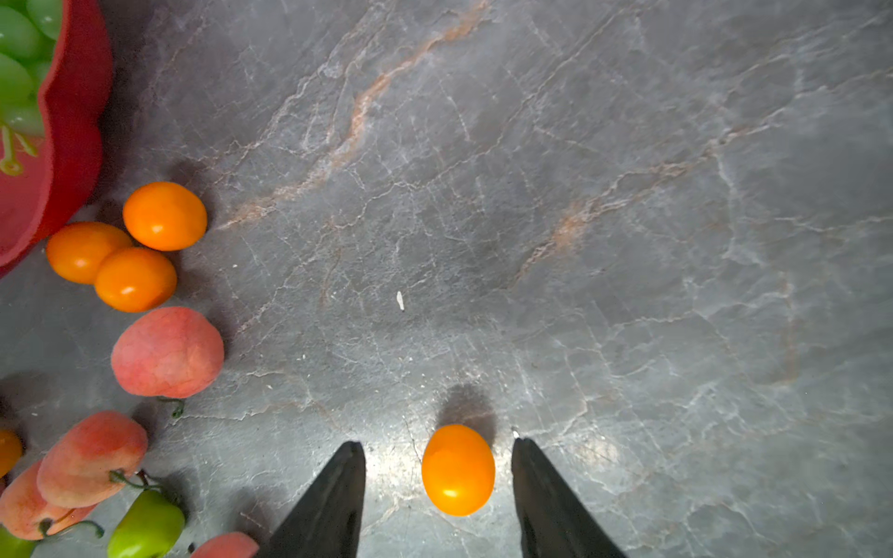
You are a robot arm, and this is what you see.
If the aim is to nudge the round orange plastic tangerine at pixel 457,461 so it ends up further from the peach at pixel 169,349, should the gripper contact the round orange plastic tangerine at pixel 457,461 on its right or left side from the camera's perspective? Answer: left
Would turning the camera to the right make the peach at pixel 169,349 drift toward the edge of the frame? Answer: yes
